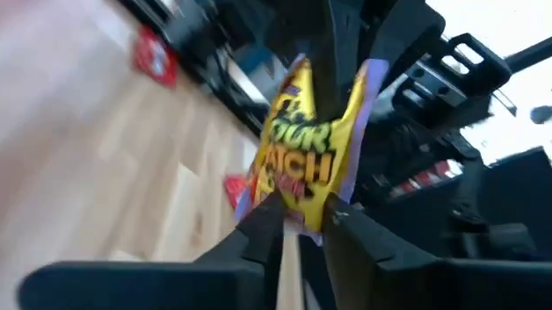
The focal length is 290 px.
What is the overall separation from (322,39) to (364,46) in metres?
0.020

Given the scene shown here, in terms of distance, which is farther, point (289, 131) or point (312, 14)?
point (312, 14)

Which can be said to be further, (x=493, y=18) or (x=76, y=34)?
(x=493, y=18)

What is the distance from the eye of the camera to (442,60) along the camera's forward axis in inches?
6.60

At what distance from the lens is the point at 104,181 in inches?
11.56

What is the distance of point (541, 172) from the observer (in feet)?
3.424

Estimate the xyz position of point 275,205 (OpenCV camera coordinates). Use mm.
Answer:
(0, 16, 89)

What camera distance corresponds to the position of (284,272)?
505 mm

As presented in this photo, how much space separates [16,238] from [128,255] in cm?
9.2

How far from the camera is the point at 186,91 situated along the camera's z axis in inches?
19.05

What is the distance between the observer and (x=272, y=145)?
114mm

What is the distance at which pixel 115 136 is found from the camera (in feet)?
1.078

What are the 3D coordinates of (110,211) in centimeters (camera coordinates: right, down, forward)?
(-16.7, 5.7, 28.6)

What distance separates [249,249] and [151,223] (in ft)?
0.974

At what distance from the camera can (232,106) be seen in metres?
0.584

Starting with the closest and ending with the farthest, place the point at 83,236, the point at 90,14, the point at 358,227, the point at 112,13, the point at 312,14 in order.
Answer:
the point at 358,227 → the point at 312,14 → the point at 83,236 → the point at 90,14 → the point at 112,13

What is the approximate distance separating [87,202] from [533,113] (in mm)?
3688

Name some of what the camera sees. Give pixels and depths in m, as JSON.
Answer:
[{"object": "yellow crinkly foil candy packet", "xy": [304, 147], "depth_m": 0.105}]
